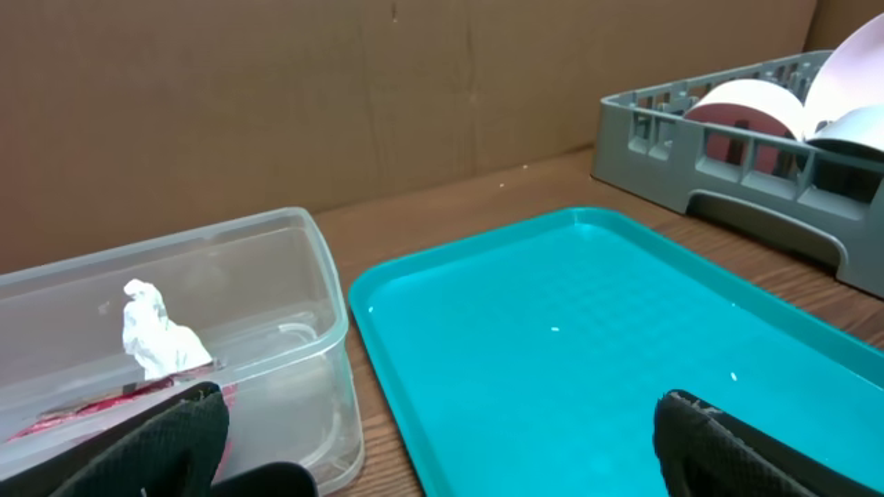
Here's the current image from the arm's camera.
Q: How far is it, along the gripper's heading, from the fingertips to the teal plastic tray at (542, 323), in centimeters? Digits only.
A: 23
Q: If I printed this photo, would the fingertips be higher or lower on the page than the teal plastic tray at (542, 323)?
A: lower
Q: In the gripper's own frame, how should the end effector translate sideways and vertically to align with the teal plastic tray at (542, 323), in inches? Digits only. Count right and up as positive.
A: (3, -6)
